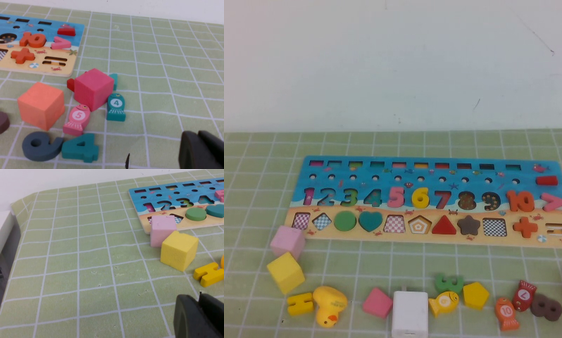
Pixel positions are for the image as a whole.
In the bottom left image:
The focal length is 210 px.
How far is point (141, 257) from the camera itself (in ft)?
1.077

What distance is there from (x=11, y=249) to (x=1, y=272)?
0.073 m

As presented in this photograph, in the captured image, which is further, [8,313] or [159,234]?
[159,234]

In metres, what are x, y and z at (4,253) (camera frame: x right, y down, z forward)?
(-0.311, -0.007, 0.616)

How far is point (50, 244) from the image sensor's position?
1.229 ft

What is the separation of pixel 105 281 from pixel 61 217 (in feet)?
0.696

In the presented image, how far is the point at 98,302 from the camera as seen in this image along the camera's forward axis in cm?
26.9

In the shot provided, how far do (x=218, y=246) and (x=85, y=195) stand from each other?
1.061 ft

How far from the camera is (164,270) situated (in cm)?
30.2

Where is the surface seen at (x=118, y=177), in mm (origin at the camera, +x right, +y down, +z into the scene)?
(14, -208, 574)

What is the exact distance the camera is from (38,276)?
312 millimetres

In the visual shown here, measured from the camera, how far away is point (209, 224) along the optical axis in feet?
1.233

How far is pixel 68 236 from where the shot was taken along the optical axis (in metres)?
0.389

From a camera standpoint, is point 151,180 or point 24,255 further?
point 151,180

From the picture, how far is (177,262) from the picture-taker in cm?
29.5

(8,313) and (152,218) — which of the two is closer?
(8,313)

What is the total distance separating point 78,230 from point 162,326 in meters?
0.238
